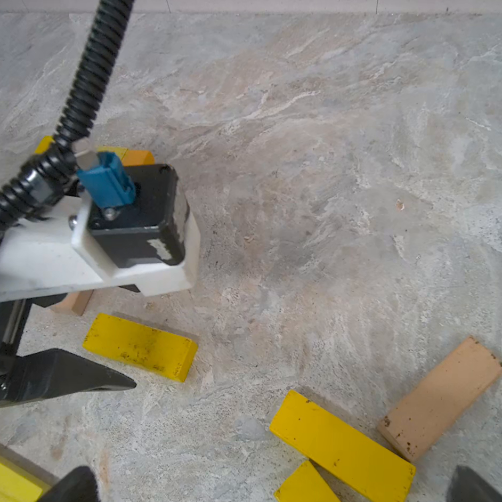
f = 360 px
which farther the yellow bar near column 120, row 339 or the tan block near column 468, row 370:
yellow bar
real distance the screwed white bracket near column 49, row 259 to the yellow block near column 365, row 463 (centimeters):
20.6
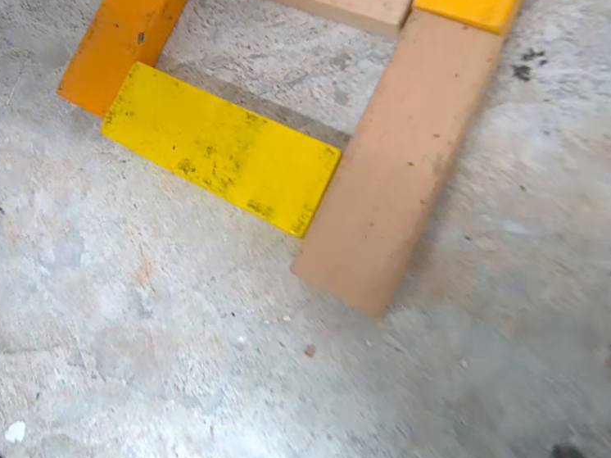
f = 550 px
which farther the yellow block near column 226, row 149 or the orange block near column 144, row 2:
orange block
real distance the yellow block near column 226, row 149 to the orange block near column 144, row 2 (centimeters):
7.4
